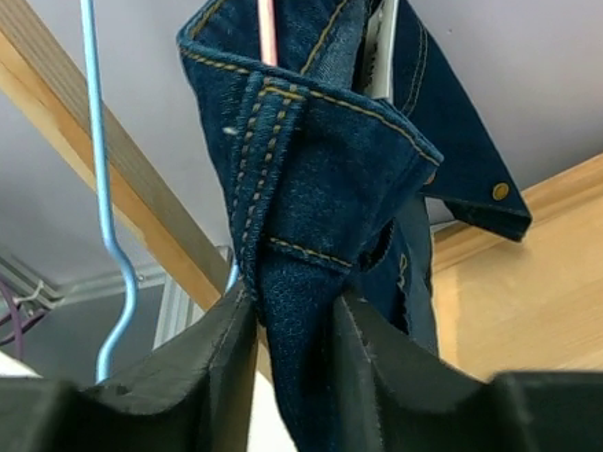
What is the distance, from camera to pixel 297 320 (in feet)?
0.411

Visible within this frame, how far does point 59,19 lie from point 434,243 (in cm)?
41.8

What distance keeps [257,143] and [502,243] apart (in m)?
0.516

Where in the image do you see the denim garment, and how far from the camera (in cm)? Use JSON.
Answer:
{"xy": [311, 147], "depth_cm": 12.2}

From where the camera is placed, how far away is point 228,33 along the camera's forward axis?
0.142 m

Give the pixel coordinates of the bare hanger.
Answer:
[88, 65]

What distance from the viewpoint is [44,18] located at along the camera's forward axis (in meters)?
0.465

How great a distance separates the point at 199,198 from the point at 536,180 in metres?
0.399

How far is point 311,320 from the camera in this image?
126 millimetres

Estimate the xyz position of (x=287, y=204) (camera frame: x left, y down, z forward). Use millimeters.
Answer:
(3, -5, 122)

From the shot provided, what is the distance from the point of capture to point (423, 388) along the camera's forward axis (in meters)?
0.074

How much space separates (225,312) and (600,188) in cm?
56.3

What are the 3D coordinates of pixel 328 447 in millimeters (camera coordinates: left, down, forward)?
(-7, 55, 135)

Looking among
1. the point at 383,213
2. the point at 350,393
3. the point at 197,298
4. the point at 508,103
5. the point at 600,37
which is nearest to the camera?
the point at 350,393

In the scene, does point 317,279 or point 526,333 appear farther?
point 526,333

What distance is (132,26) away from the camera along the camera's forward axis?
1.555 feet

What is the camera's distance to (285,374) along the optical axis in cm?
12.8

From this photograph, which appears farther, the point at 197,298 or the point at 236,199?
the point at 197,298

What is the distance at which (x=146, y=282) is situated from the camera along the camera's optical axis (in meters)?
0.747
